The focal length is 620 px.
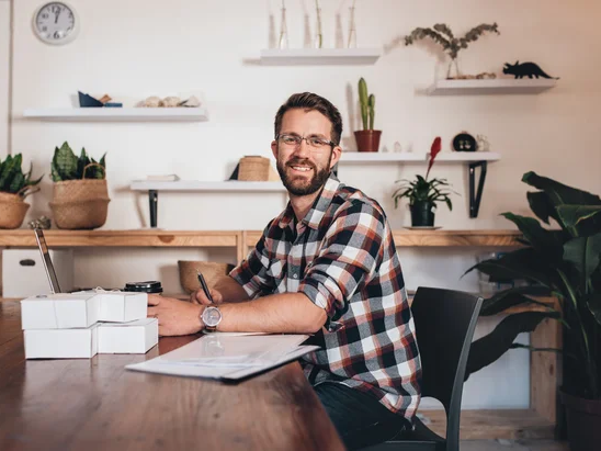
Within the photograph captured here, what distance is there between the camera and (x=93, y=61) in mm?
3253

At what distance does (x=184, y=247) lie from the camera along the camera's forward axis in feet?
10.8

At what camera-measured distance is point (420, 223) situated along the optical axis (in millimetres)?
3025

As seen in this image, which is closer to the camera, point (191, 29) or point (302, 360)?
point (302, 360)

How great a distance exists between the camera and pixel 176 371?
39.2 inches

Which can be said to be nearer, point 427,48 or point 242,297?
point 242,297

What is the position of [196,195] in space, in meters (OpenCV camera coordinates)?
(-0.55, -0.16, 3.28)

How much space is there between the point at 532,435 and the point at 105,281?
2237 mm

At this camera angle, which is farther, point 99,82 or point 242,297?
point 99,82

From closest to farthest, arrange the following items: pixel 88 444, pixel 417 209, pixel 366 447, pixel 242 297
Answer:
pixel 88 444
pixel 366 447
pixel 242 297
pixel 417 209

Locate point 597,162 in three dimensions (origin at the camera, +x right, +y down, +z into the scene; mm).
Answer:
(1557, -328, 3287)

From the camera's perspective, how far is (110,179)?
3.25m

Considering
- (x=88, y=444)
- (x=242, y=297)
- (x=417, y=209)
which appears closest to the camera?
(x=88, y=444)

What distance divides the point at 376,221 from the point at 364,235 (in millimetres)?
63

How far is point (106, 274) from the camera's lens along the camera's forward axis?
327 centimetres

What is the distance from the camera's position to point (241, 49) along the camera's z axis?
129 inches

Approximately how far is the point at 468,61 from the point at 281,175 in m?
1.88

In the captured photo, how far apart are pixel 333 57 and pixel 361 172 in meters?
0.60

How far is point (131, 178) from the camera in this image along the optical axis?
128 inches

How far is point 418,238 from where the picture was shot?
2906mm

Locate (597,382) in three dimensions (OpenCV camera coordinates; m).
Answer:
(1.22, 0.64, 2.57)

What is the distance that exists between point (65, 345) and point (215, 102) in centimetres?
231

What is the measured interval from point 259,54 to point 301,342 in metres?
2.33
